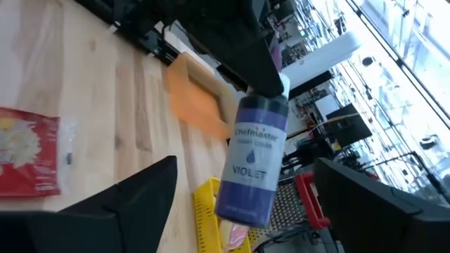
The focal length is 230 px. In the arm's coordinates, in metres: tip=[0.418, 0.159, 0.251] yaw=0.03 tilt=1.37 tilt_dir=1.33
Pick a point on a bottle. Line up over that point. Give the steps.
Bottle: at (254, 165)
Going straight down, the gripper lands: below the image
Gap right in the image ≈ 0.020 m
Gap up in the image ≈ 0.016 m
Image right, in the arm's axes = (cos(yaw), sin(yaw)) = (cos(0.03), sin(0.03)) = (1.000, 0.030)
Image up, in the arm's axes = (-sin(yaw), cos(yaw)) = (-0.030, 1.000)
Move = gap right · image right + gap up · image up = 0.020 · (1.000, 0.030) + 0.016 · (-0.030, 1.000) = (0.020, 0.017) m
Goal = tip + move = (0.418, 0.159) + (0.020, 0.017) = (0.438, 0.176) m
Length of the move = √(0.020² + 0.017²) = 0.026 m
Lined up before the move (within 0.02 m)? 0.026 ≥ 0.02, so no
